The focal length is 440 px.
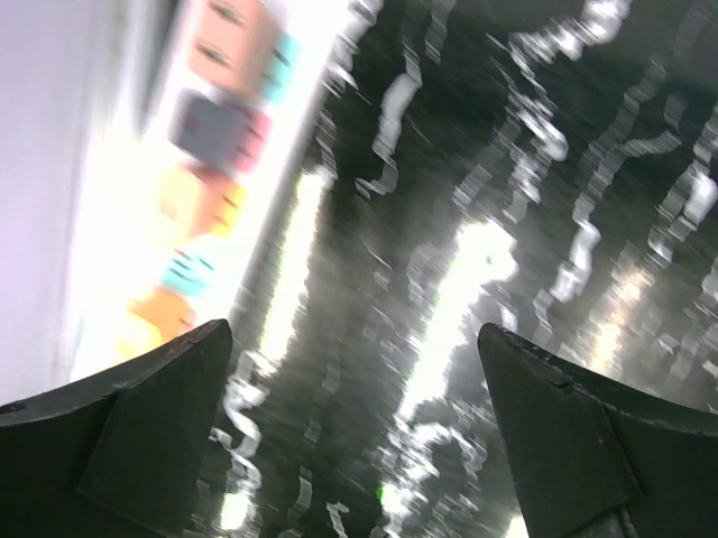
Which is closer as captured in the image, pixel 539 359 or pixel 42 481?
pixel 42 481

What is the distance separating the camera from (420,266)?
0.29 m

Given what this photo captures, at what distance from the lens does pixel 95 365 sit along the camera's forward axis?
11.96 inches

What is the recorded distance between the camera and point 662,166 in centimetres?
26.7

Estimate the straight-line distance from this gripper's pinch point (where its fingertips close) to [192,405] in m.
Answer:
0.06

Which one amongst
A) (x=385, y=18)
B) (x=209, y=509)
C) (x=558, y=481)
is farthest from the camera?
(x=209, y=509)

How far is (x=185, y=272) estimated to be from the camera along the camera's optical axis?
0.859 feet

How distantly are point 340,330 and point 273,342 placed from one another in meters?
0.05

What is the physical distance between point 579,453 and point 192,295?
0.781 feet

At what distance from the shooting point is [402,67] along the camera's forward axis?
259 mm

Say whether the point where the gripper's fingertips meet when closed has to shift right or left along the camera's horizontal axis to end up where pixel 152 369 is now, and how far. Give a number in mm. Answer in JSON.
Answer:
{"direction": "left", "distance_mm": 44}

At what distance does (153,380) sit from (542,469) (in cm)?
8.8

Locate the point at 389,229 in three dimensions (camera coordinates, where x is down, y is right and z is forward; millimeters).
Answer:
(-29, 19, 285)

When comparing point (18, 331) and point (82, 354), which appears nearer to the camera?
point (18, 331)

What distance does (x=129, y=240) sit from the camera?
27.3 centimetres

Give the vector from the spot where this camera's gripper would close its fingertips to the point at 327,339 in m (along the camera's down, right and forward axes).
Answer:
(0.027, -0.022, 0.159)

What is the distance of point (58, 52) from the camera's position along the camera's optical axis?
24.5 cm

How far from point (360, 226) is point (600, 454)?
0.22 m

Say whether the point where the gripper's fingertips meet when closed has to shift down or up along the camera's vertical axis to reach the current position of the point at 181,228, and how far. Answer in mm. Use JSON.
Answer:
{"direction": "up", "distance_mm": 42}

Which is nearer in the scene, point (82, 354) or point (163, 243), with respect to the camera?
point (163, 243)

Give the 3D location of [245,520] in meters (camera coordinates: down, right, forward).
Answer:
(0.203, -0.095, 0.355)

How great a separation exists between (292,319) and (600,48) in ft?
0.83

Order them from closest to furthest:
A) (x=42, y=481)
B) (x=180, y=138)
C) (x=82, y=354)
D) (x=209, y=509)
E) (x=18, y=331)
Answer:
(x=42, y=481) < (x=180, y=138) < (x=18, y=331) < (x=82, y=354) < (x=209, y=509)

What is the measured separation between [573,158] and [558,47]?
0.07 meters

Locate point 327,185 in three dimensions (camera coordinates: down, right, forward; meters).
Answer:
(-0.056, -0.021, 0.280)

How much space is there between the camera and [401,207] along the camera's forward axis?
28.1 centimetres

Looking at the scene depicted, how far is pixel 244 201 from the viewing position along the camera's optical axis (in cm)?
25.4
